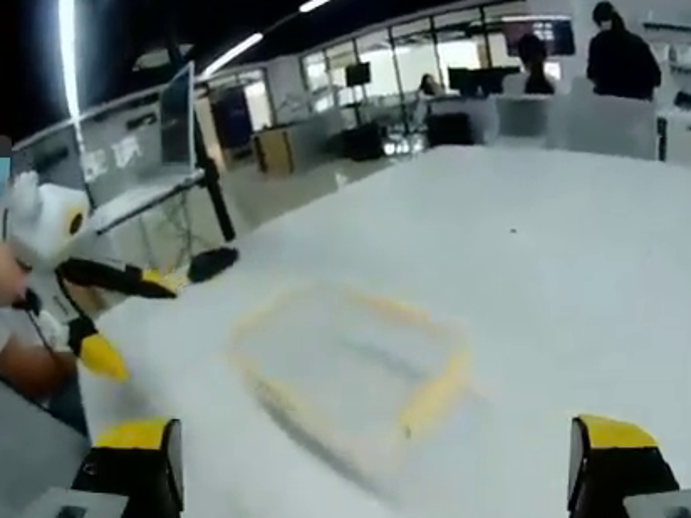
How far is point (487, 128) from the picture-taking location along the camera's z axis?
143.22 inches

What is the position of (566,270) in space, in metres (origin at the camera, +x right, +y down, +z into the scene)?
(0.265, 0.015, 0.369)

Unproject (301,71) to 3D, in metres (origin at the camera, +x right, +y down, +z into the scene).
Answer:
(-0.777, -3.075, 5.230)

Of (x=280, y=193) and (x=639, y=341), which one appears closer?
(x=639, y=341)

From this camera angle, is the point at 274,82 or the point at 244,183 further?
the point at 274,82

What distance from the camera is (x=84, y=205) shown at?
26.8 centimetres

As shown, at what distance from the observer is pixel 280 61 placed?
16.938 ft

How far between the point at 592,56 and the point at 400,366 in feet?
9.30

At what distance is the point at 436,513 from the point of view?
0.18 metres

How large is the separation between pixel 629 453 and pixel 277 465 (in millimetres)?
243

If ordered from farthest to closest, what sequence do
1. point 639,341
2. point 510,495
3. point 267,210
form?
point 267,210, point 639,341, point 510,495

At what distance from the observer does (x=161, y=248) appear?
1.06 m

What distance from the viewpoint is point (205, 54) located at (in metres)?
4.79

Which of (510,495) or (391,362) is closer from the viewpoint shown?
(510,495)

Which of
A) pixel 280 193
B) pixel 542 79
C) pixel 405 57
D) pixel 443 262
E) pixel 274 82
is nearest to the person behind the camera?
pixel 443 262

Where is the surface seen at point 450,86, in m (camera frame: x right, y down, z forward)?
(1.368, -2.320, 4.201)

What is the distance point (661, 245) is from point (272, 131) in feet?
16.15

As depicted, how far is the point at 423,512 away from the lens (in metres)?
0.18

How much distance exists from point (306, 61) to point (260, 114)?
1156 mm

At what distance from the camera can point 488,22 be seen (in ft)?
12.51

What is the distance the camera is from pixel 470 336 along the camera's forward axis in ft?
1.05

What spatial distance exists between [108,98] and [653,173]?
5988mm

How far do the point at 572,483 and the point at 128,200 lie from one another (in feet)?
3.09
